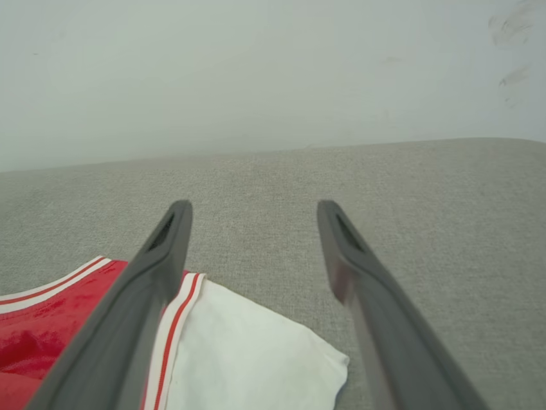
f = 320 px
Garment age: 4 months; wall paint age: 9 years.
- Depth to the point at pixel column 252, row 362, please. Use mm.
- Somewhere near 208 millimetres.
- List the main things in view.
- gripper fingers, red and white garment, grey surface, pale wall
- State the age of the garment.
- The garment is 4 months old.
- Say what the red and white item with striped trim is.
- a piece of clothing
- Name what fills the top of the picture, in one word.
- wall
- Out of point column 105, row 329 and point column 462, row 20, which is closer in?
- Point column 105, row 329 is in front.
